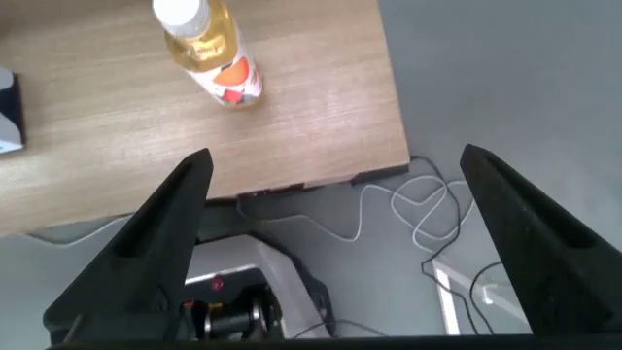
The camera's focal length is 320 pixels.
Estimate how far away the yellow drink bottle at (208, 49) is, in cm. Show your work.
Actual span ≈ 6.0 cm
Endpoints: (178, 63), (239, 35)
Span in pixels = sqrt((239 - 178)^2 + (63 - 35)^2) = 67 px
Depth = focal length * actual span / span in pixels = 320 * 6.0 / 67 = 28.7 cm
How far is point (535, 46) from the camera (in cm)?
118.2
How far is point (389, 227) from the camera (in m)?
1.145
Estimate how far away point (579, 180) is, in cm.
111.4
